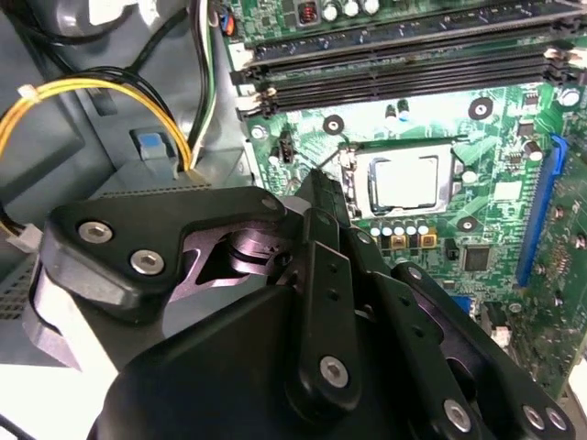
camera-to-motherboard seen at 495,137 distance (m)	0.192
distant one of pixel 122,160, pixel 340,313	pixel 122,160
depth of pixel 179,265 (m)	0.076
